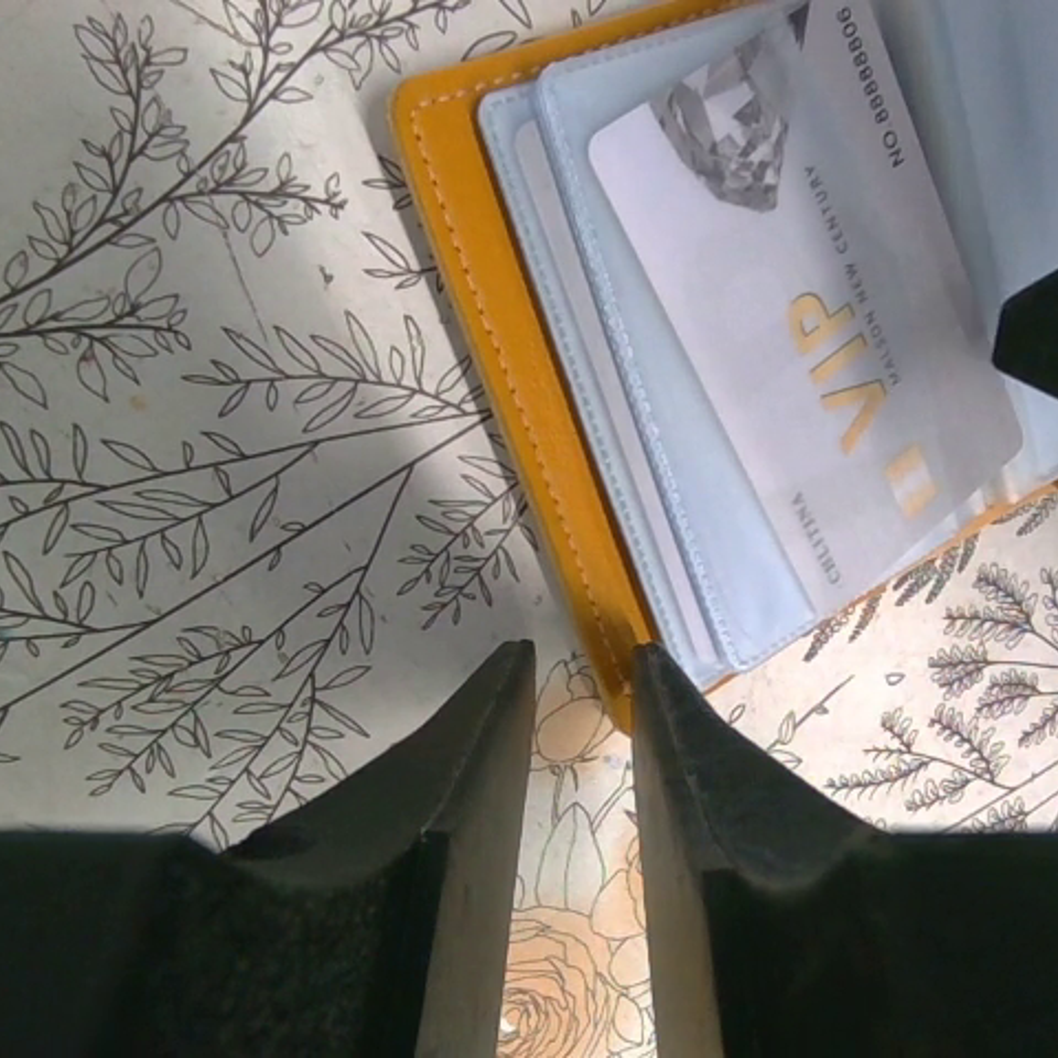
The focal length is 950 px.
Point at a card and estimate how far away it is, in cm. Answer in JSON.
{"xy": [763, 170], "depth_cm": 13.9}
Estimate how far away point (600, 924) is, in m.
0.17
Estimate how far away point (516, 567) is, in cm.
14.8
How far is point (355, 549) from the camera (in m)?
0.14
